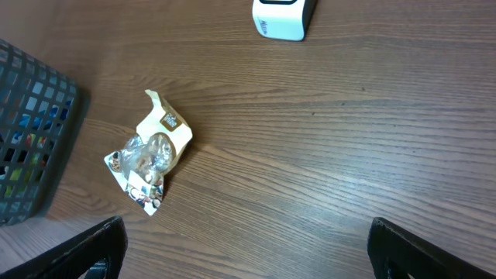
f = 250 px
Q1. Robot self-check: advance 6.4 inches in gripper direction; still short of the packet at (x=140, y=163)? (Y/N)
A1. Y

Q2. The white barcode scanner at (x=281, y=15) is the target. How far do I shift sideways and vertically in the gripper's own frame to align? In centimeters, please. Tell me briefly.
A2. It's 5.4 centimeters right and 8.3 centimeters up.

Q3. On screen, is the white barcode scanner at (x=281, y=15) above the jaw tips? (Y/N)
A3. Y.

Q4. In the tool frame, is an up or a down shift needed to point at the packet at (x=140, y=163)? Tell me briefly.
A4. The gripper should go down.

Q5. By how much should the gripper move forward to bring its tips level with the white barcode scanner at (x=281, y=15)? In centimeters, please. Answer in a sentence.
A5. In the gripper's forward direction, the gap from the tips to the white barcode scanner at (x=281, y=15) measures 36.9 centimeters.

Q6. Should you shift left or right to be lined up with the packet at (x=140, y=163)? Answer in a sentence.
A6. The side of the gripper that the packet at (x=140, y=163) is on is the left.

